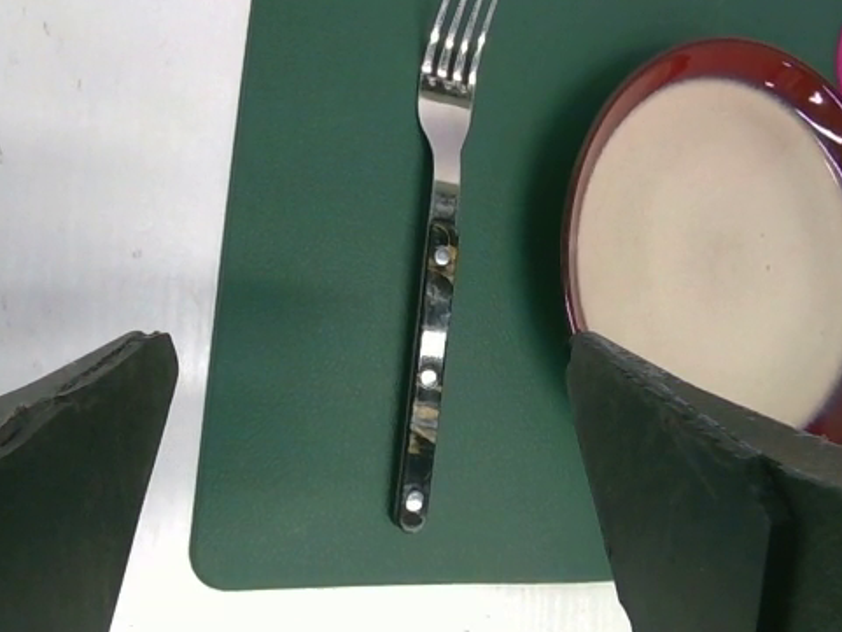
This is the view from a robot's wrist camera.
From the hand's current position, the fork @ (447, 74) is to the right.
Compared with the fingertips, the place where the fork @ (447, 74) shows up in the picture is higher.
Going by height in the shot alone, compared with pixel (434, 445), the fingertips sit higher.
